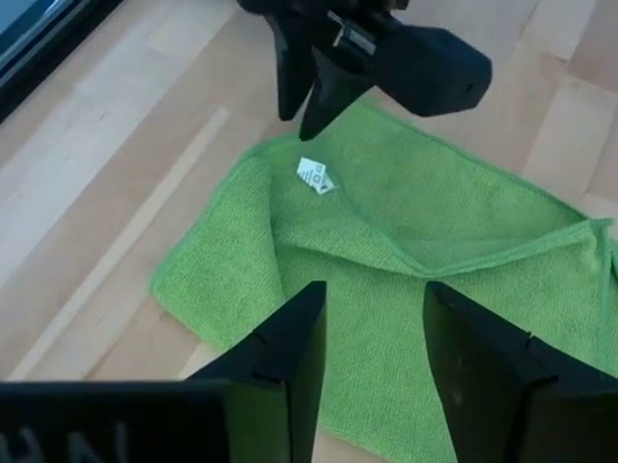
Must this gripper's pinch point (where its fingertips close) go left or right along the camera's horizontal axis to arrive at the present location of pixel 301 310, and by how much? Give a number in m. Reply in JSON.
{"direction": "left", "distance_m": 0.019}

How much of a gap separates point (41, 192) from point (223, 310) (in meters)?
0.17

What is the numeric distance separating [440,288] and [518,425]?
4.3cm

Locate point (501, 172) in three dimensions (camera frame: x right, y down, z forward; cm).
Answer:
(14.3, -4.3, 30.0)

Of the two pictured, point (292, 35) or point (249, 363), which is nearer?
point (249, 363)

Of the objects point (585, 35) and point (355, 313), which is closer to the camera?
point (355, 313)

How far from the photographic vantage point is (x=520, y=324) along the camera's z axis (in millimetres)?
260

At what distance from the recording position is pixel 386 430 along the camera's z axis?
24.2 centimetres

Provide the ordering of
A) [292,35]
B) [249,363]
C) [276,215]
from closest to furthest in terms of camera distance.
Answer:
[249,363] < [292,35] < [276,215]

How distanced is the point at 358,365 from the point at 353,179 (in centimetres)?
13.2

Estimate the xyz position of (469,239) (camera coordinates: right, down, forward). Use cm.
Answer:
(11.2, 0.6, 28.4)

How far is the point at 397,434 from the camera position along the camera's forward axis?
24.1 centimetres

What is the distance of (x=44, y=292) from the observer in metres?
0.29

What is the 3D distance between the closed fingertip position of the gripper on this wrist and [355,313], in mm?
166

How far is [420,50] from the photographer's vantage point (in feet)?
0.63

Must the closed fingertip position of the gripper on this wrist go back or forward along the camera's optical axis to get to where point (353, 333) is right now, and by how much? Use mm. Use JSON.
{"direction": "forward", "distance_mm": 157}

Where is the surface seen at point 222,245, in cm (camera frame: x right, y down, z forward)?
(-5.8, 0.9, 28.5)

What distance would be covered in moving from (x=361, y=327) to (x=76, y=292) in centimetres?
19.2

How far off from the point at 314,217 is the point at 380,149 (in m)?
0.07

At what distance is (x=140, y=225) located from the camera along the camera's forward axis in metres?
0.30

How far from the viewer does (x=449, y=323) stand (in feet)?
0.27

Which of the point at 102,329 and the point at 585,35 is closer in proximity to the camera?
the point at 102,329

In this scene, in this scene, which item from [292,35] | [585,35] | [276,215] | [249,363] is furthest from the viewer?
[585,35]

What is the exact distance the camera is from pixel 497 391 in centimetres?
6.5

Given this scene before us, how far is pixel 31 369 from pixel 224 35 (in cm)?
29.5

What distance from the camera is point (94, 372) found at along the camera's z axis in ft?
0.88

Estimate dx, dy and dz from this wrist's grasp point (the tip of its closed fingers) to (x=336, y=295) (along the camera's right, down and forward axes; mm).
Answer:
(1, 22, 167)
